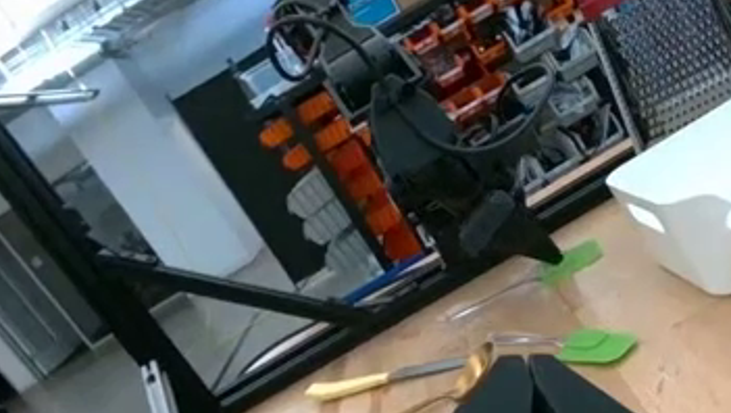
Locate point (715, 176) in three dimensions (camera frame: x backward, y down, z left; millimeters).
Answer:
(-506, -25, -278)

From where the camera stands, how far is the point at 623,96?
62.9 centimetres

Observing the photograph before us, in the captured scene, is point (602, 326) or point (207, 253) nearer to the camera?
point (602, 326)

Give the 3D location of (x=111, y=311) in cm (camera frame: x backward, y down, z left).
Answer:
(-77.5, 11.8, 27.6)

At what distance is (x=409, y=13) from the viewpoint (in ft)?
7.622

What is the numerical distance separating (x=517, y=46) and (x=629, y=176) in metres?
1.894

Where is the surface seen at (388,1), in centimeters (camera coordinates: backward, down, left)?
(-234.6, -68.7, -8.7)

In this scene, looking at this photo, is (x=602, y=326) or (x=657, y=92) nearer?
(x=602, y=326)

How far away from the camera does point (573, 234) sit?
694 mm

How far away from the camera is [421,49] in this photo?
2.342 meters

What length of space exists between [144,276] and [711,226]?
59.1 centimetres

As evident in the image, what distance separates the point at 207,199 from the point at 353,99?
458.8cm

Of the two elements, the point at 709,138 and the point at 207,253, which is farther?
the point at 207,253

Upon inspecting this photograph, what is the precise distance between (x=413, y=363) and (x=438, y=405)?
0.110m

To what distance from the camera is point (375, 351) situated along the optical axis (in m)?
0.725

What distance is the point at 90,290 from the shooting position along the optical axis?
77.0 centimetres

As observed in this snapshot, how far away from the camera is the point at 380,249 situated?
9.641ft

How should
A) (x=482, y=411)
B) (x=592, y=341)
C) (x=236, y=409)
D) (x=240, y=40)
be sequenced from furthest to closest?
(x=240, y=40)
(x=236, y=409)
(x=592, y=341)
(x=482, y=411)

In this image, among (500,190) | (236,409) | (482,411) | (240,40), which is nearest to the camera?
(482,411)

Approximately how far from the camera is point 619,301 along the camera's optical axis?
510 mm

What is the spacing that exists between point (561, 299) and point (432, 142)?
0.581ft

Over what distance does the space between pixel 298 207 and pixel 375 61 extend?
7.751 feet

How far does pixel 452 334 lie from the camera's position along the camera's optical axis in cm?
64.5
